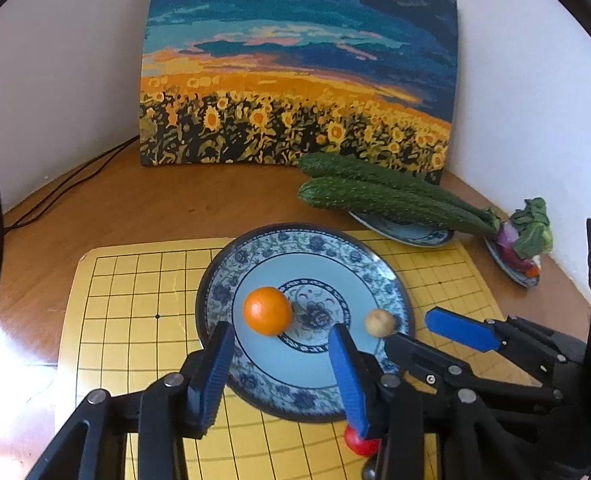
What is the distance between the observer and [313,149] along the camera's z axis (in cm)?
36.3

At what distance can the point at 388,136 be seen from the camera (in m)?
0.374

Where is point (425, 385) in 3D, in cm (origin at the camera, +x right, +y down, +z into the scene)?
(11.3, 12.0, 18.0)

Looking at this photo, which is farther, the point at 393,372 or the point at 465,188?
the point at 465,188

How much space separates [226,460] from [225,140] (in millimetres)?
351

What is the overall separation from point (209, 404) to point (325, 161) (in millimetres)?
273

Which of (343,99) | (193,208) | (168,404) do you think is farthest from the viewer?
(343,99)

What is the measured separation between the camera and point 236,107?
1.035ft

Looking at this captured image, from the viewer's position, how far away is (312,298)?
21.7 centimetres

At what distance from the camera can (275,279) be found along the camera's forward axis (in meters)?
0.223

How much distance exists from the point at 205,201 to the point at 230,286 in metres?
0.130

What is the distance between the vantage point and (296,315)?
0.203 m

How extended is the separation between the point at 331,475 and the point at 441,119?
0.497m

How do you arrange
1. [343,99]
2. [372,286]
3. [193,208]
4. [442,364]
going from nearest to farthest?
1. [442,364]
2. [372,286]
3. [193,208]
4. [343,99]

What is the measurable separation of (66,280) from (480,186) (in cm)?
70.7

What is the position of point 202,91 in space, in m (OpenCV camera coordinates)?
(-0.118, -0.199, 0.295)

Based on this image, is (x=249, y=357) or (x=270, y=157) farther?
(x=270, y=157)

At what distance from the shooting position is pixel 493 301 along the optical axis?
0.856 feet

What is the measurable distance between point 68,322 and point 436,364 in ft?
0.878

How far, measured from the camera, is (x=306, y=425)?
0.148 metres

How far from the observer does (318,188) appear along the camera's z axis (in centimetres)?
25.9

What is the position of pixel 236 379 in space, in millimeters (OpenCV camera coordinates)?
(-37, 89, 150)

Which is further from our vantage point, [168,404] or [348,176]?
[348,176]
